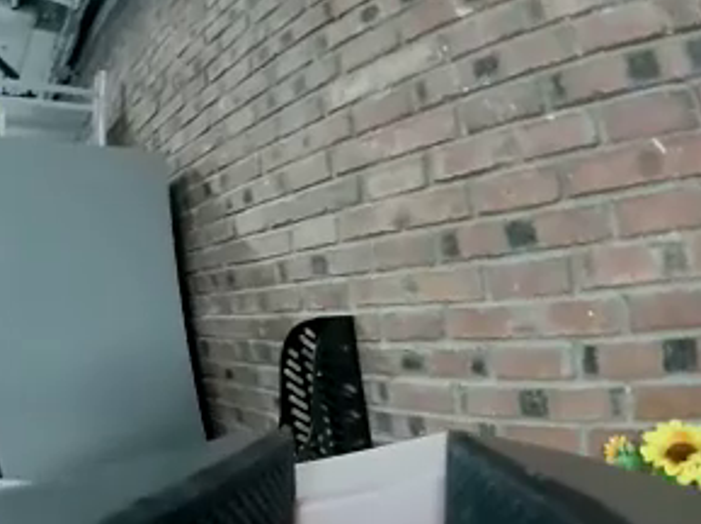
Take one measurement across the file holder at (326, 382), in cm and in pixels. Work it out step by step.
Actual span ≈ 14.3 cm
Edge pixels: (280, 392), (362, 381)
Apparent span = √((362 − 280)² + (392 − 381)²) = 83 px
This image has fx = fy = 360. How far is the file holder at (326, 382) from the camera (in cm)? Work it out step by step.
Depth = focal length × actual span / apparent span = 360 × 14.3 / 83 = 62.0 cm
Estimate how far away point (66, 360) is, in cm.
61.3
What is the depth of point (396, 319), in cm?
58.3
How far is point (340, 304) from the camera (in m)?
0.647
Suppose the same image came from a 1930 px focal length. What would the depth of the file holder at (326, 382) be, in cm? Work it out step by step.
Depth = focal length × actual span / apparent span = 1930 × 14.3 / 83 = 332.5 cm
